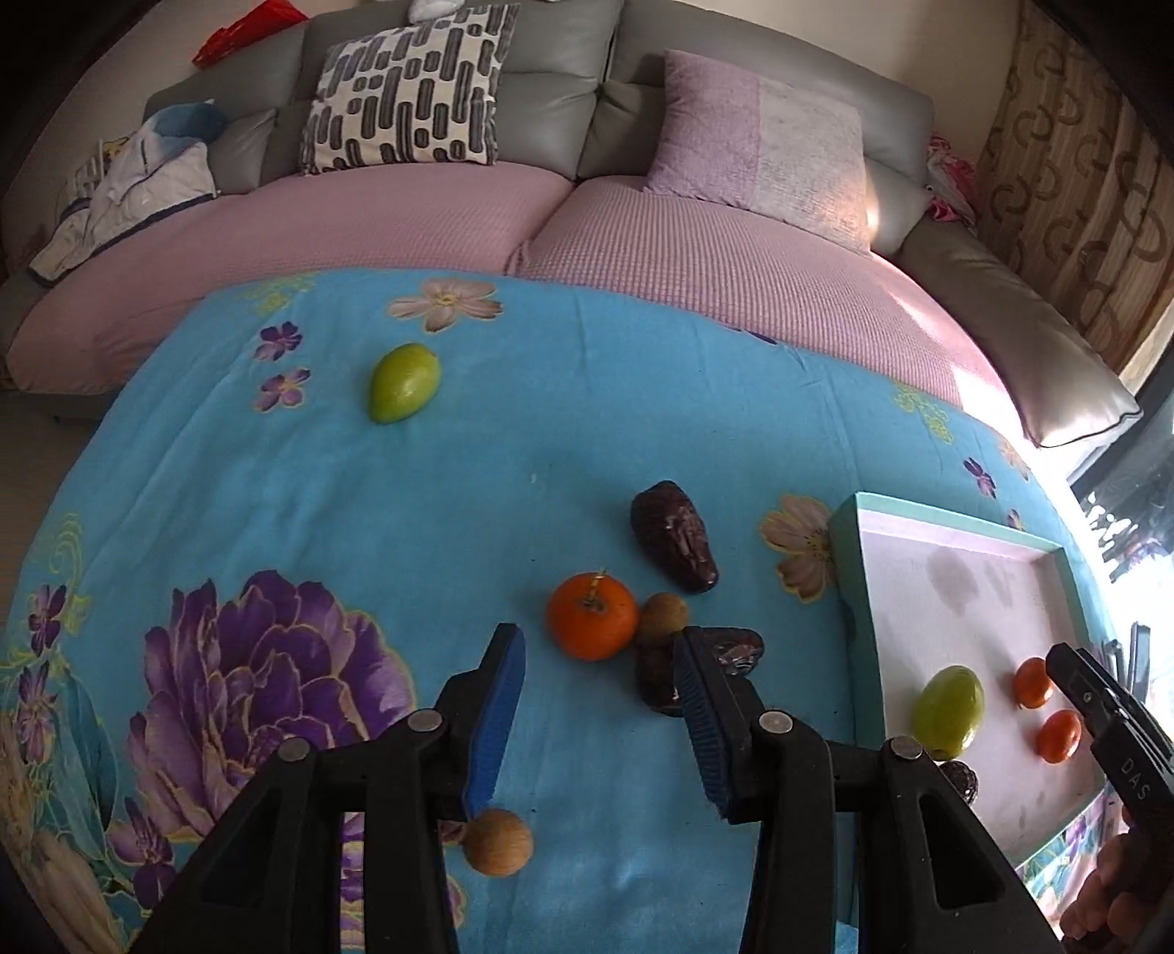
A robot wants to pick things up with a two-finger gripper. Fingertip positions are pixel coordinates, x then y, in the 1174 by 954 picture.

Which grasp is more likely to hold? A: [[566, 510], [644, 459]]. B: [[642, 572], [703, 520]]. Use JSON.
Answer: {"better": "B", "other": "misses"}

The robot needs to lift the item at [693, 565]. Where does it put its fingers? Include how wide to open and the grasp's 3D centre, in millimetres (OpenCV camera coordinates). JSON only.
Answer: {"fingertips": [[608, 565], [722, 519]], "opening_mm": 68, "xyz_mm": [36, 11, 213]}

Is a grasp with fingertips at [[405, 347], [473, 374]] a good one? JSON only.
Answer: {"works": false, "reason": "slips"}

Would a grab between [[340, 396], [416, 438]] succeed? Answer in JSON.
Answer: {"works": false, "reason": "slips"}

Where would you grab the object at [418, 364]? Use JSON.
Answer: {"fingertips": [[367, 374], [444, 409]]}

